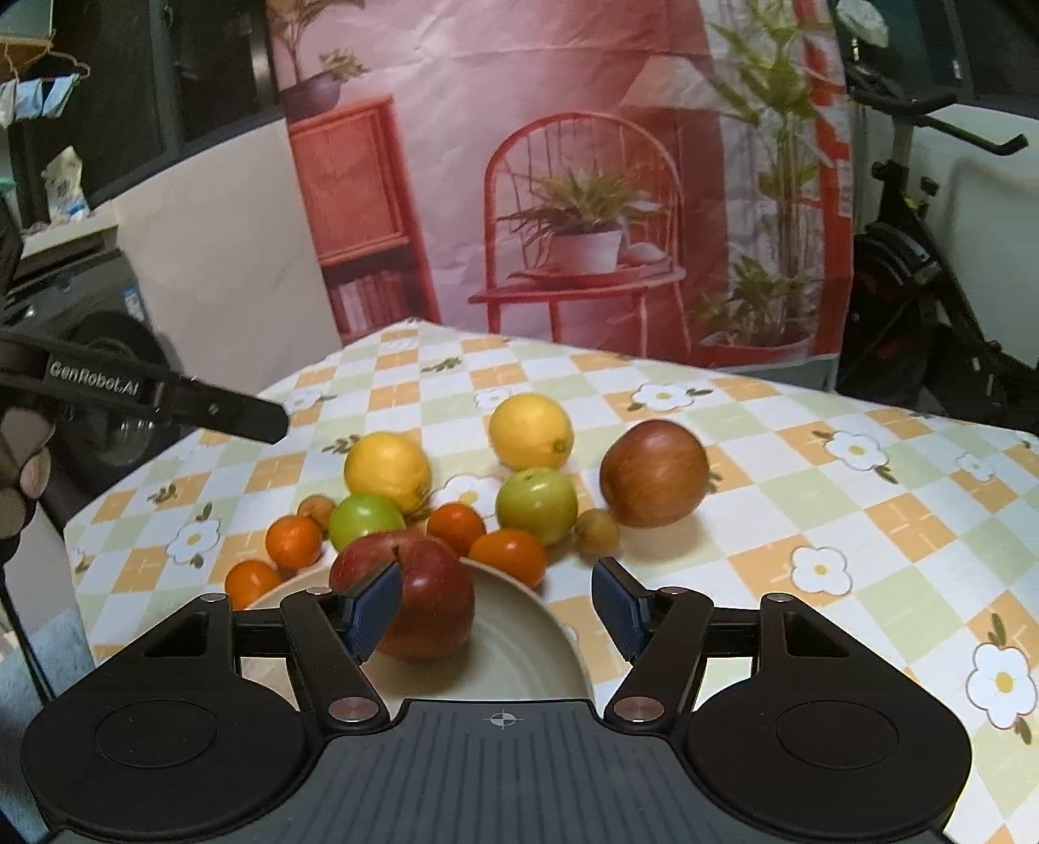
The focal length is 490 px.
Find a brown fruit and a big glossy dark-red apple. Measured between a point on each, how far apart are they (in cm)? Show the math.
Brown fruit: at (654, 476), depth ≈ 24.8 cm
Big glossy dark-red apple: at (430, 625), depth ≈ 19.5 cm
Difference in the image plane ≈ 12.7 cm
Depth difference = 24.8 - 19.5 = 5.3 cm
Straight-line distance = sqrt(difference in the image plane^2 + depth difference^2) = sqrt(12.7^2 + 5.3^2) = 13.8 cm
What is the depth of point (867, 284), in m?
0.944
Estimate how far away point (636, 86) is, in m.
0.722
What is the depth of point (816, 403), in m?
0.375
